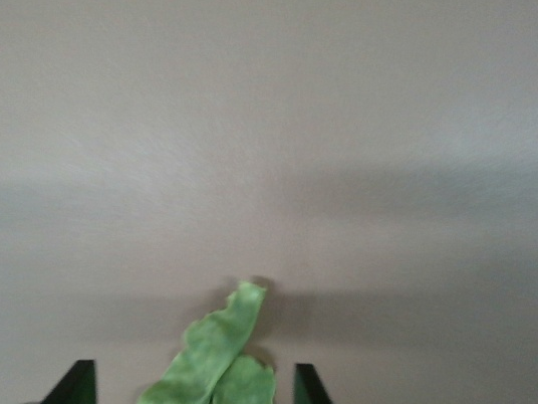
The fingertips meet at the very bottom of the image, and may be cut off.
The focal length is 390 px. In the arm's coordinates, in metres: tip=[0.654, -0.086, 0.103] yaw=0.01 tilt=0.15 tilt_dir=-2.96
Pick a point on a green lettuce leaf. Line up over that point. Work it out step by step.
Green lettuce leaf: pixel (215, 395)
Spot straight below the gripper: (227, 314)
Offset right in the image: about -0.010 m
Offset up in the image: about -0.061 m
Image right, in the arm's axes = (cos(yaw), sin(yaw)) = (cos(0.01), sin(0.01)) = (1.000, 0.010)
Image up, in the arm's axes = (-sin(yaw), cos(yaw)) = (-0.010, 1.000)
Move = offset right * image right + offset up * image up = -0.010 * (1.000, 0.010) + (-0.061) * (-0.010, 1.000) = (-0.009, -0.061) m
New position = tip + move = (0.654, -0.086) + (-0.009, -0.061) = (0.645, -0.147) m
Length of the move = sqrt((-0.009)^2 + (-0.061)^2) = 0.062 m
Lined up to begin with (within 0.02 m)? 0.062 >= 0.02, so no
